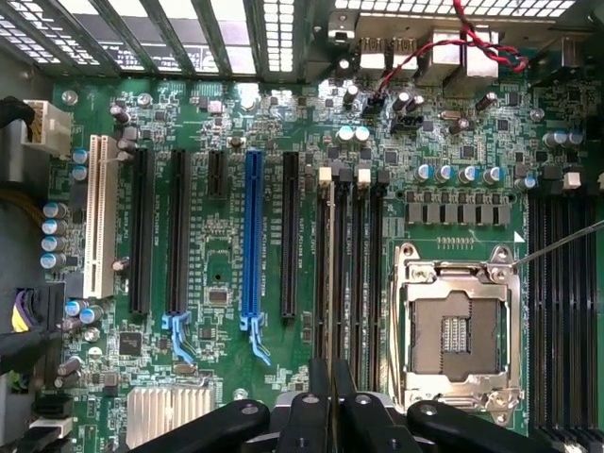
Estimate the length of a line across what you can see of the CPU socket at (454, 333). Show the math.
Actual size ≈ 7.8 cm
Edges: (389, 332), (520, 335)
Size in pixels = √((520 - 389)² + (335 - 332)²) = 131 px
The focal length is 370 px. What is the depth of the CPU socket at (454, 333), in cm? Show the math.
Distance from the camera = focal length · actual size / size in pixels = 370 · 7.8 / 131 = 22.0 cm
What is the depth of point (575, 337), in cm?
21.4
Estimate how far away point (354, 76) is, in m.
0.22
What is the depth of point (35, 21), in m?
0.16
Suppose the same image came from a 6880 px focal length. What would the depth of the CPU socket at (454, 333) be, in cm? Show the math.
Distance from the camera = focal length · actual size / size in pixels = 6880 · 7.8 / 131 = 409.6 cm
